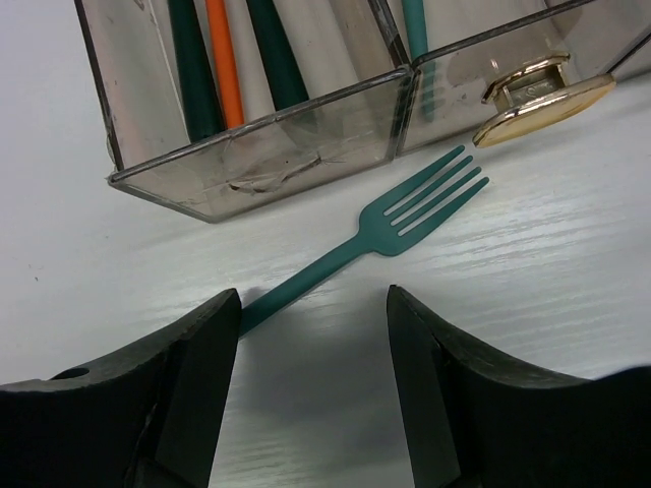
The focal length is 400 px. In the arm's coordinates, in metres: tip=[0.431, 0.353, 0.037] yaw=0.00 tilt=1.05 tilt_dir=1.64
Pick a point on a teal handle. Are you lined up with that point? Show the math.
Teal handle: pixel (290, 290)
Where the gripper would land, going straight down: (315, 299)
Offset right in the picture ≈ -0.010 m
Offset up in the picture ≈ 0.004 m
Picture right, in the arm's axes = (cos(yaw), sin(yaw)) = (cos(0.00), sin(0.00)) = (1.000, 0.000)
Picture up, in the arm's axes = (-sin(yaw), cos(yaw)) = (0.000, 1.000)
Move = offset right * picture right + offset up * picture up = -0.010 * (1.000, 0.000) + 0.004 * (0.000, 1.000) = (-0.010, 0.004) m
New position = tip + move = (0.431, 0.353) + (-0.010, 0.004) = (0.421, 0.357) m
Distance to move = sqrt((-0.010)^2 + 0.004^2) = 0.011 m
Lined up (within 0.02 m)? 0.011 < 0.02, so yes
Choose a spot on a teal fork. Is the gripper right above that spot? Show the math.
Teal fork: pixel (380, 234)
Where the gripper would land, going straight down: (315, 299)
Offset right in the picture ≈ 0.025 m
Offset up in the picture ≈ 0.024 m
Picture right, in the arm's axes = (cos(yaw), sin(yaw)) = (cos(0.00), sin(0.00)) = (1.000, 0.000)
Picture up, in the arm's axes = (-sin(yaw), cos(yaw)) = (0.000, 1.000)
Move = offset right * picture right + offset up * picture up = 0.025 * (1.000, 0.000) + 0.024 * (0.000, 1.000) = (0.025, 0.024) m
New position = tip + move = (0.431, 0.353) + (0.025, 0.024) = (0.456, 0.377) m
Distance to move = sqrt(0.025^2 + 0.024^2) = 0.035 m
Lined up (within 0.02 m)? 0.035 >= 0.02, so no
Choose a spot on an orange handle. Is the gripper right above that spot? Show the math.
Orange handle: pixel (218, 19)
Where the gripper would land, going straight down: (315, 299)
Offset right in the picture ≈ -0.038 m
Offset up in the picture ≈ 0.114 m
Picture right, in the arm's axes = (cos(yaw), sin(yaw)) = (cos(0.00), sin(0.00)) = (1.000, 0.000)
Picture up, in the arm's axes = (-sin(yaw), cos(yaw)) = (0.000, 1.000)
Move = offset right * picture right + offset up * picture up = -0.038 * (1.000, 0.000) + 0.114 * (0.000, 1.000) = (-0.038, 0.114) m
New position = tip + move = (0.431, 0.353) + (-0.038, 0.114) = (0.393, 0.467) m
Distance to move = sqrt((-0.038)^2 + 0.114^2) = 0.120 m
Lined up (within 0.02 m)? 0.120 >= 0.02, so no
